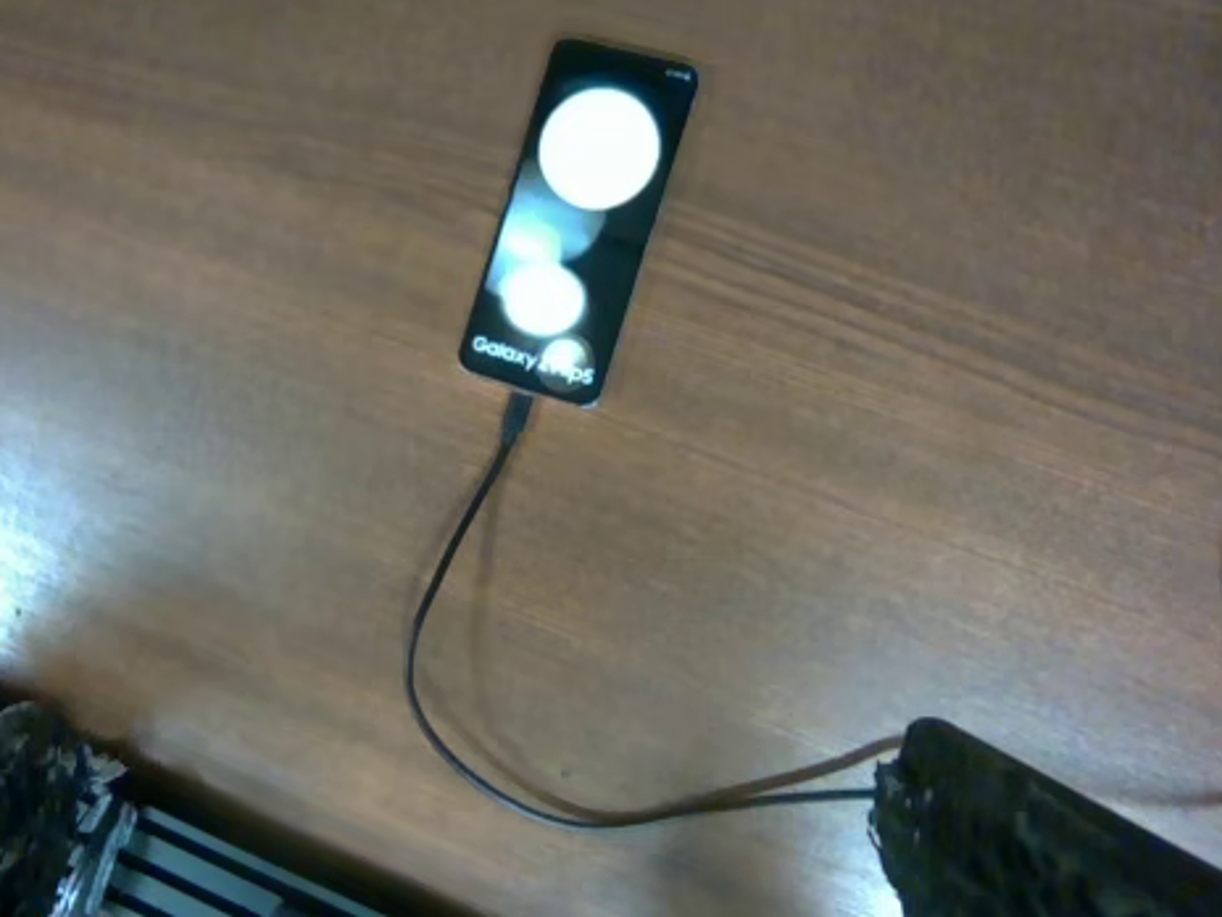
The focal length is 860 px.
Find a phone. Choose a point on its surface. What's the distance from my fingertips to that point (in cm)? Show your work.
Where the fingertips would meet: pixel (488, 754), depth ≈ 9.5 cm
Phone: pixel (612, 109), depth ≈ 40.3 cm
Forward = object depth - fingertip depth = 40.3 - 9.5 = 30.8 cm
Right of the fingertips ≈ 5.8 cm
Down from the fingertips ≈ -19.1 cm
Total distance = sqrt(forward^2 + right^2 + down^2) = sqrt(30.8^2 + 5.8^2 + (-19.1)^2) = 36.7 cm
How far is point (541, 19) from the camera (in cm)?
41.5
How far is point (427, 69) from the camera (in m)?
0.424
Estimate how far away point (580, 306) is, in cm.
40.4
